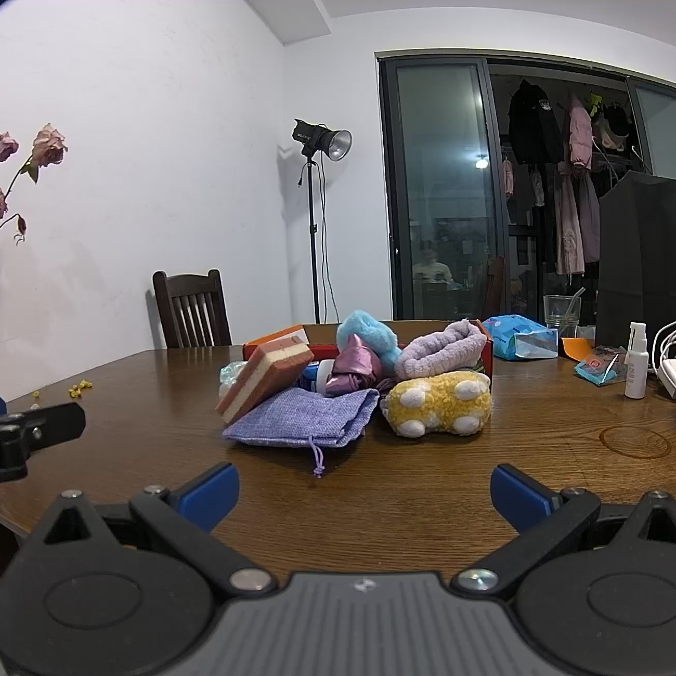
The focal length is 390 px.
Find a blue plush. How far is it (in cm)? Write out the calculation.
Location: (375, 334)
Edges: (340, 324), (398, 357)
Apparent size = sqrt((398 - 340)^2 + (357 - 324)^2) = 67 px
Real size ≈ 6.8 cm
Distance from the camera = focal length * real size / apparent size = 390 * 6.8 / 67 = 39.6 cm
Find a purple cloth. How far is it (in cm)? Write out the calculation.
Location: (358, 369)
Edges: (334, 360), (375, 385)
Apparent size = sqrt((375 - 334)^2 + (385 - 360)^2) = 48 px
Real size ≈ 4.6 cm
Distance from the camera = focal length * real size / apparent size = 390 * 4.6 / 48 = 37.4 cm
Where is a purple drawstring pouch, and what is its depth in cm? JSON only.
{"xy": [294, 418], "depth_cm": 32.2}
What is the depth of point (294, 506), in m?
0.25
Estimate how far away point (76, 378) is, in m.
0.71
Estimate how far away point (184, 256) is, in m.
1.18
